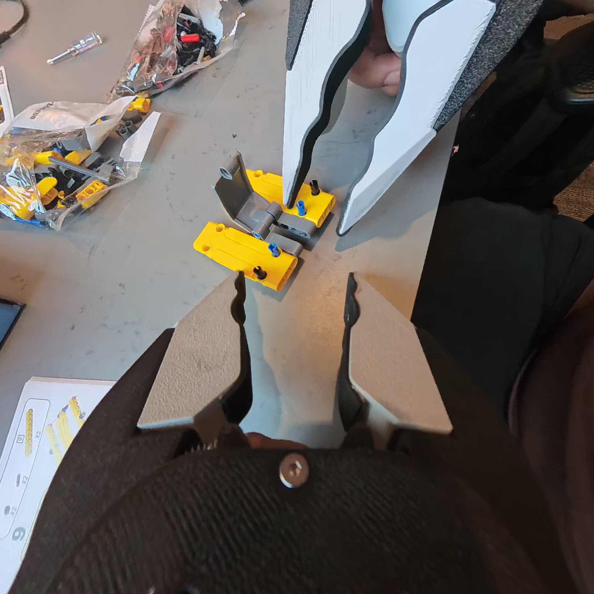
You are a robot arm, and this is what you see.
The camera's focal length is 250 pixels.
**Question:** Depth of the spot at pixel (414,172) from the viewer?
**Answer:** 171mm

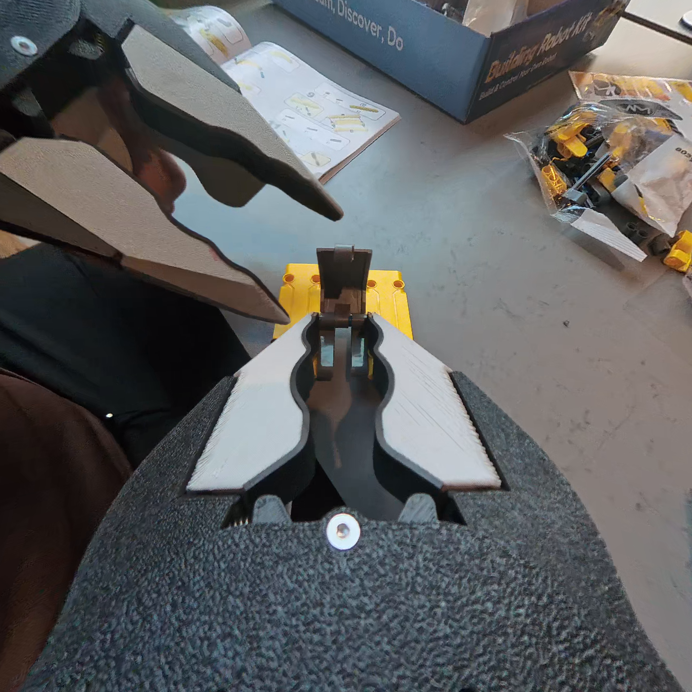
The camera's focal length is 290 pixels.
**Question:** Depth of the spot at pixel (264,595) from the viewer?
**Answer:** 44mm

